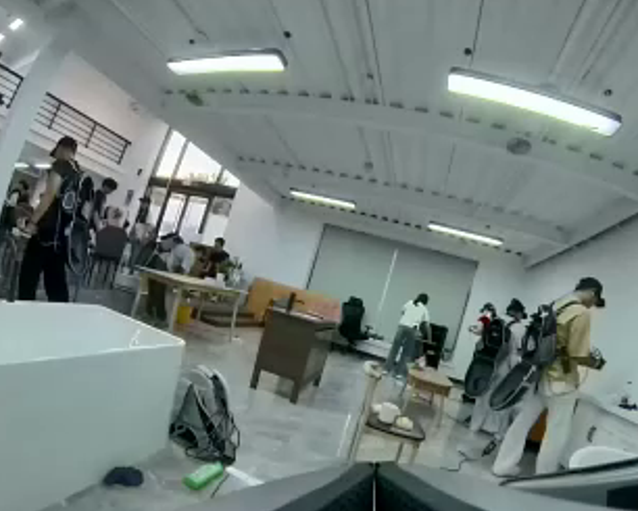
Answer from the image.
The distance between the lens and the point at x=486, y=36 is 1772 mm.
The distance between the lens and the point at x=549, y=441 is 1628 mm.
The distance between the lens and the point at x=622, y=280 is 2359 mm.
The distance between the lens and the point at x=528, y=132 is 2429 mm.
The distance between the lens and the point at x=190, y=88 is 3600 mm.
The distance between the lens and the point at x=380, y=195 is 4723 mm.
